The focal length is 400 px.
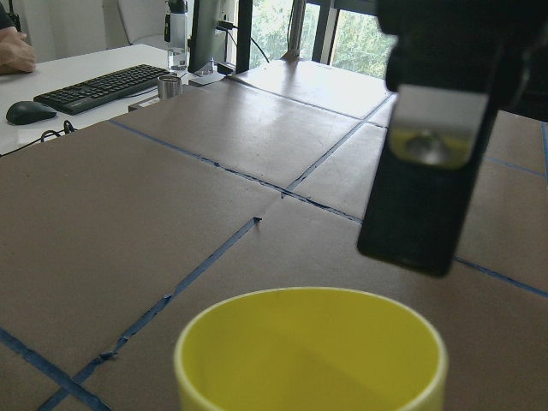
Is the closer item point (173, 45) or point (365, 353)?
point (365, 353)

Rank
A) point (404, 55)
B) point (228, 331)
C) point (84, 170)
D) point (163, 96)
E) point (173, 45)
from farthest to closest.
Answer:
point (173, 45), point (163, 96), point (84, 170), point (228, 331), point (404, 55)

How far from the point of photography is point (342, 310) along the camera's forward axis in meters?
0.130

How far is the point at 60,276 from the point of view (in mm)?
433

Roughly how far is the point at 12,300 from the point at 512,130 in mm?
1084

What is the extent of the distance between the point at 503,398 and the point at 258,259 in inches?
11.33

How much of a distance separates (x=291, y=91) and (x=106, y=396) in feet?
2.876

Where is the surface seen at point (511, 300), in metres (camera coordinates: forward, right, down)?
(0.482, 0.288, 0.113)

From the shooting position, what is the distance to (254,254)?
1.639ft

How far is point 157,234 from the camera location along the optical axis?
0.512 metres

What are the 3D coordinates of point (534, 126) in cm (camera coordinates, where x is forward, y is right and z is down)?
(104.8, 68.7, -21.5)

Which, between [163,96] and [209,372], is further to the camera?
[163,96]

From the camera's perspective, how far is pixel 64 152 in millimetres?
651

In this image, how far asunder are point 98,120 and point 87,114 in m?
0.044

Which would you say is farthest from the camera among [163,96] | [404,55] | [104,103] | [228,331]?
[104,103]

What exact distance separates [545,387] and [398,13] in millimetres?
434

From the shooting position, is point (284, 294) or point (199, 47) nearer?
point (284, 294)

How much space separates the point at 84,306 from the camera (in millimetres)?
405

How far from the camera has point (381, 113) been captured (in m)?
0.991

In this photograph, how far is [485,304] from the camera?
47.3cm

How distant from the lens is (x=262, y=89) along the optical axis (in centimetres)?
103.6

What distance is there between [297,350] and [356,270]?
0.379 meters

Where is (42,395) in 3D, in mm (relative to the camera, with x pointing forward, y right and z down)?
(326, -191, 154)
